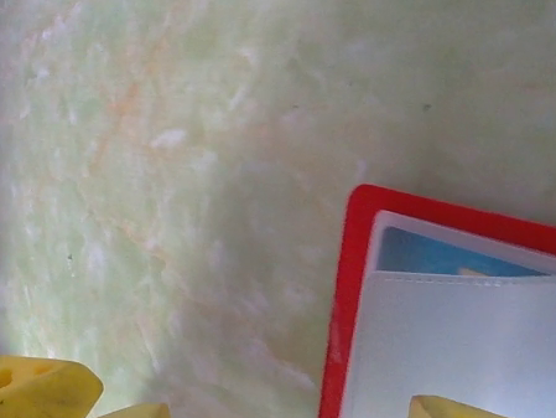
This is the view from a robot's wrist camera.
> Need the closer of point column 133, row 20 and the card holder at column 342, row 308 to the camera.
the card holder at column 342, row 308
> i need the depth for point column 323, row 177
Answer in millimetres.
roughly 168mm
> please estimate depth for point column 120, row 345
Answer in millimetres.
roughly 284mm
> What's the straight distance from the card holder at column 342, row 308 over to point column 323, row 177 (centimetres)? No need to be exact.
roughly 4cm
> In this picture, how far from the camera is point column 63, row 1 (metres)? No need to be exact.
roughly 0.30m
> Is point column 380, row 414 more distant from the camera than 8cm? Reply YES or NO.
YES
